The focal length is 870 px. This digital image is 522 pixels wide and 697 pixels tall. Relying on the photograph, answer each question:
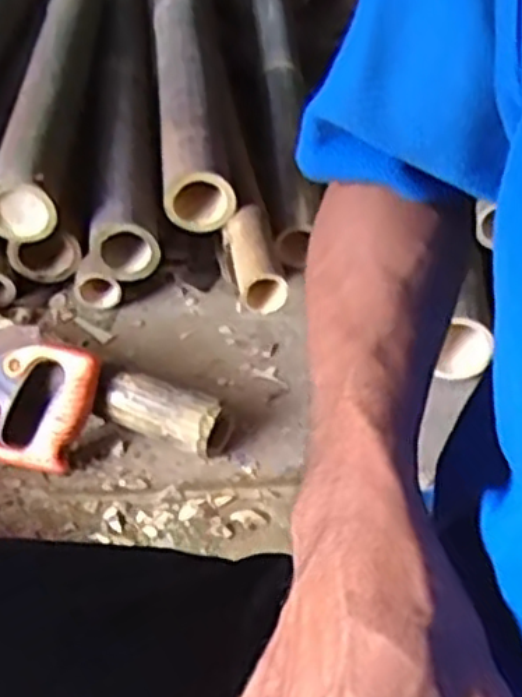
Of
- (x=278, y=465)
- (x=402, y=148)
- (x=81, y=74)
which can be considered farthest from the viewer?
(x=81, y=74)

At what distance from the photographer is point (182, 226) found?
92.0cm

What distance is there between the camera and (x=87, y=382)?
0.781 metres

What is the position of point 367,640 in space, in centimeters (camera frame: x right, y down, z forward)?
(3.4, 9.4, 28.3)

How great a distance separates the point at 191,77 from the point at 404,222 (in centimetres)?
67.4

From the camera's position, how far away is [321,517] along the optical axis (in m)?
0.321

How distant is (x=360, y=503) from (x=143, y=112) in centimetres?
82.7

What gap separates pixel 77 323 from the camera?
3.073ft

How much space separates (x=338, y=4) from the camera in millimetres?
1511

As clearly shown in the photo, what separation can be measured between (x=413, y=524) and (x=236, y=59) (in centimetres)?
92.6

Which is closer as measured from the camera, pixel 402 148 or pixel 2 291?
pixel 402 148

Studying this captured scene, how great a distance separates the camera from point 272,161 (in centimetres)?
103.0

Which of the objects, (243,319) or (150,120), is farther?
(150,120)

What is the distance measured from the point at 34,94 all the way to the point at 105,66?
0.517 ft

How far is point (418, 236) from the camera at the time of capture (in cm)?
39.4

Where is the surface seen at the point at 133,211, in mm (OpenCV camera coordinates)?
(-132, -141, 899)

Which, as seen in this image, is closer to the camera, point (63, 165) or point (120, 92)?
point (63, 165)

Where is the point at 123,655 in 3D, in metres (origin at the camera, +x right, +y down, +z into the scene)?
(-0.050, 0.112, 0.323)

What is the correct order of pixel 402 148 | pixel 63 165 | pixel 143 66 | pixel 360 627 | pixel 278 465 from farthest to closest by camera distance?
pixel 143 66 → pixel 63 165 → pixel 278 465 → pixel 402 148 → pixel 360 627

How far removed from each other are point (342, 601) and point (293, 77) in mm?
926

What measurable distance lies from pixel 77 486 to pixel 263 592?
44.9 cm

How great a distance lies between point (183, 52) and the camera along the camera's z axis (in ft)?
3.412

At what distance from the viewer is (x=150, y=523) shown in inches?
29.74
